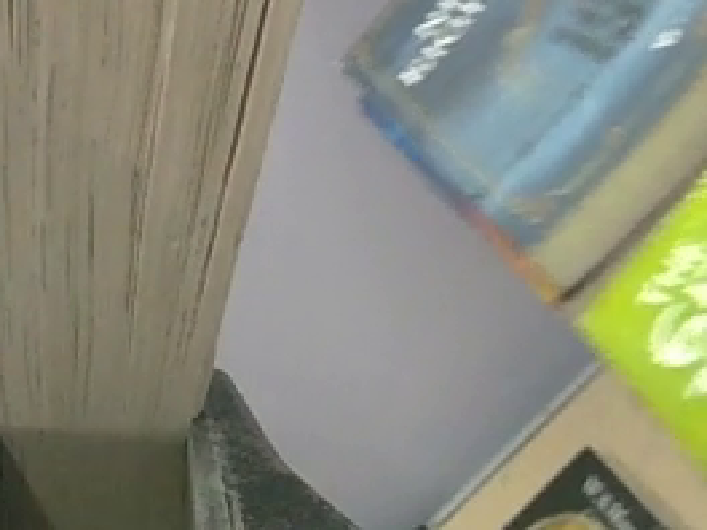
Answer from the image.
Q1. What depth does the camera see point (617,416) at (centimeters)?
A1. 87

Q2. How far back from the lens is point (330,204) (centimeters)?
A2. 88

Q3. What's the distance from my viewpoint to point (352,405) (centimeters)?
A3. 94

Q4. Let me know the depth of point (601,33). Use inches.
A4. 13

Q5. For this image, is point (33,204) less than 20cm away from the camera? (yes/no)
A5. Yes

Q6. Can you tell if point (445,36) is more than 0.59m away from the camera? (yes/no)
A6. No

